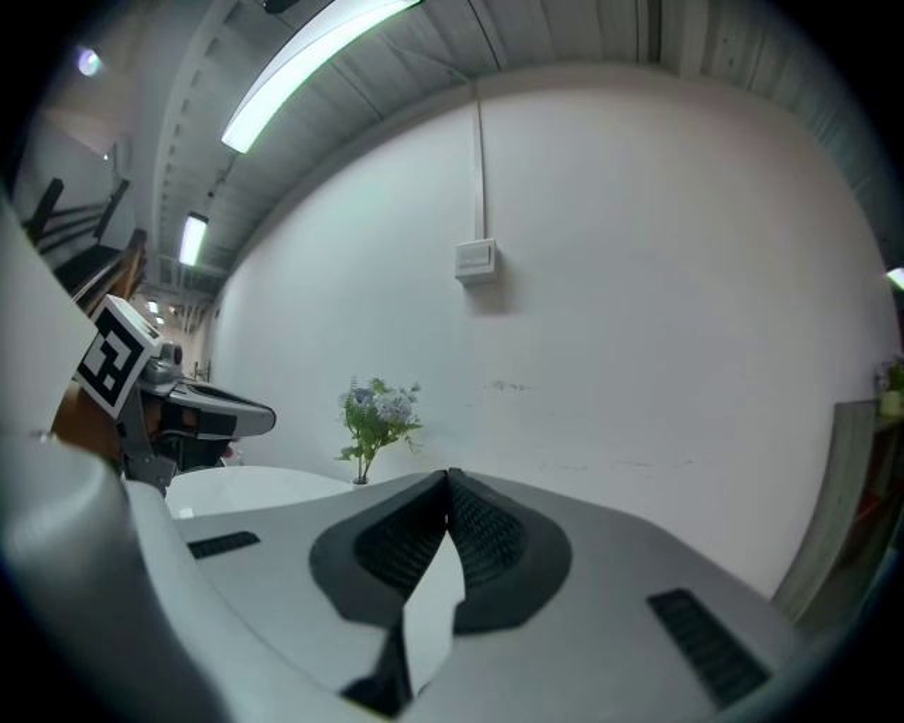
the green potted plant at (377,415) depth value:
0.357 metres
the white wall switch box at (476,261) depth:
0.410 metres
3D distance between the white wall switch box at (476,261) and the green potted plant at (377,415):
0.354 metres
